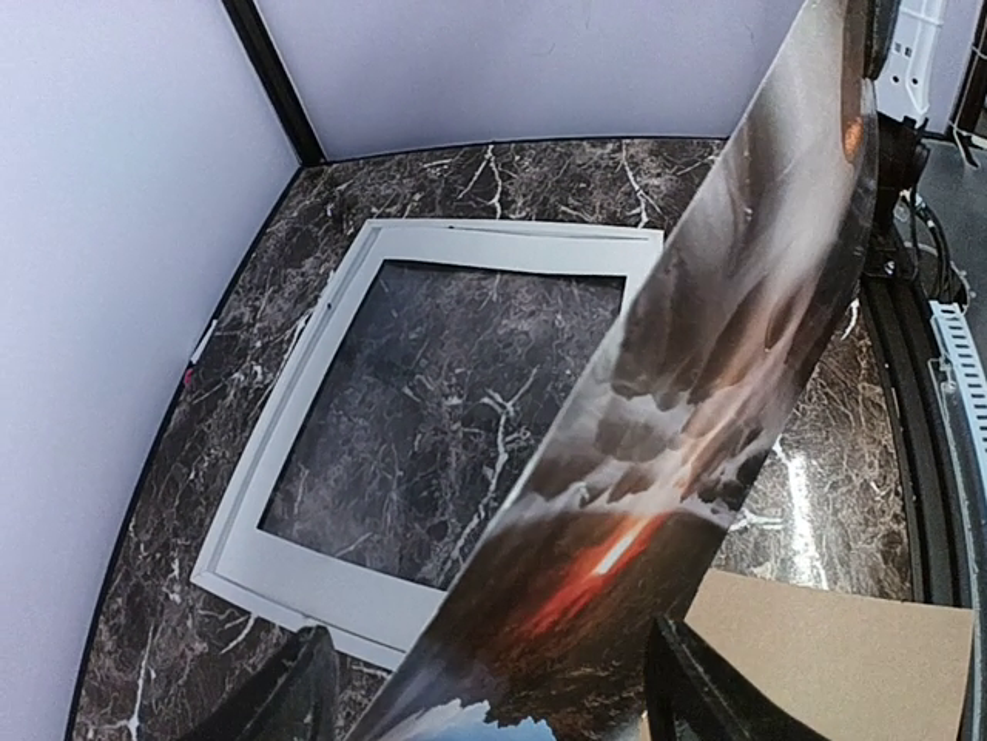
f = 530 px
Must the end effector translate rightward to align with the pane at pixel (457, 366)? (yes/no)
No
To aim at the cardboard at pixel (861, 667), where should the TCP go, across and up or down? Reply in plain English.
Slide 25.9 centimeters to the right and 20.3 centimeters down.
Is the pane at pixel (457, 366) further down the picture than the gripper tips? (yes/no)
No.
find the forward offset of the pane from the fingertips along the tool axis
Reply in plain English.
Roughly 37.0 centimeters.
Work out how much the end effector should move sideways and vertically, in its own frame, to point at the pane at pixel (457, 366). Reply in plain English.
Aligning the claw with the pane at pixel (457, 366) in the gripper's own frame takes 2.5 centimeters to the left and 9.9 centimeters down.
